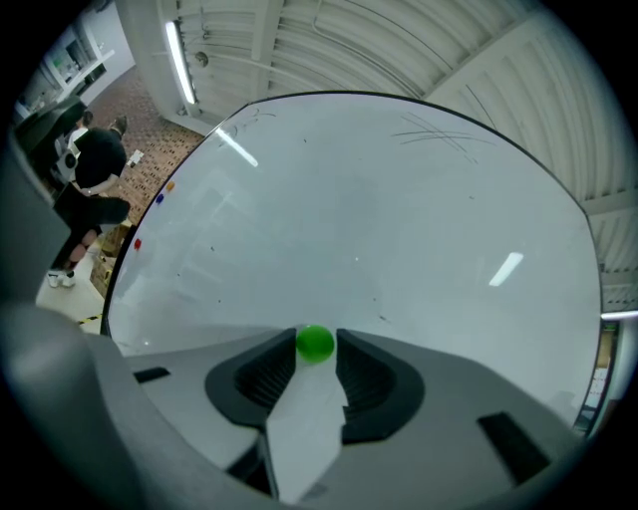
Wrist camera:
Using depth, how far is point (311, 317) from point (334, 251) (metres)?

I get 0.060m.

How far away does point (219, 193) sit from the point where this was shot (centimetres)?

Roughly 20.1cm from the viewpoint.

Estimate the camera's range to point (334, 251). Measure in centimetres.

Around 13.5cm.

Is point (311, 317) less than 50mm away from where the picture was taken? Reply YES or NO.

NO

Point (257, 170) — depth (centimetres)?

That's 19.9cm.

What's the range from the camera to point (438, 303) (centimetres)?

10.3cm from the camera.

